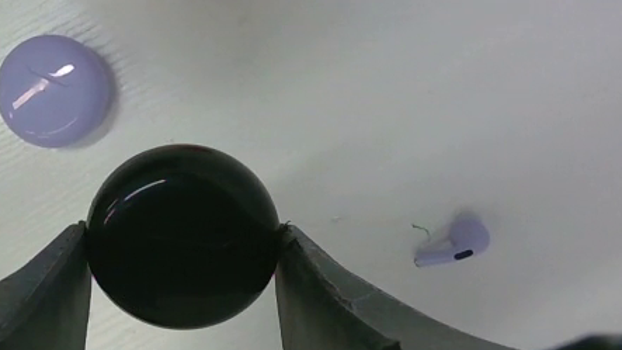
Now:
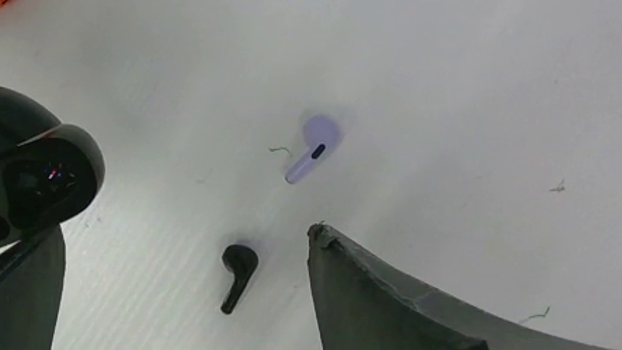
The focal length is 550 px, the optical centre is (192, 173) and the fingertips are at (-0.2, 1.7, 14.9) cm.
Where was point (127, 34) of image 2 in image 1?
[336, 48]
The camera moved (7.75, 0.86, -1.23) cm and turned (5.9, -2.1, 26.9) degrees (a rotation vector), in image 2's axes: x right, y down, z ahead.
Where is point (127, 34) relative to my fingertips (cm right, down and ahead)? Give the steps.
Same point in image 1: (336, 48)
Lens distortion: small
Corrected for the turn = (336, 48) rotated by (-5.9, 2.1, -26.9) degrees = (295, 49)
Parallax in x = 295 - 127 = 168 px
Pixels from centre = 295 - 192 = 103 px
Depth = (focal length * move right - pixels from centre * move ahead) / parallax = (550 * 7.75 - 103 * (-1.23)) / 168 = (4262.5 - (-126.69)) / 168 = 4389.19 / 168 = 26.1 cm
Right of the camera = (x - centre x) * depth / focal length = (127 - 192) * 26.1 / 550 = -3.1 cm
Down from the camera = (y - centre y) * depth / focal length = (34 - 173) * 26.1 / 550 = -6.6 cm
Offset = (right, down, depth) - fingertips = (-3.1, -6.6, 26.1) - (-0.2, 1.7, 14.9) = (-2.9, -8.3, 11.2) cm
Between the fingers? no
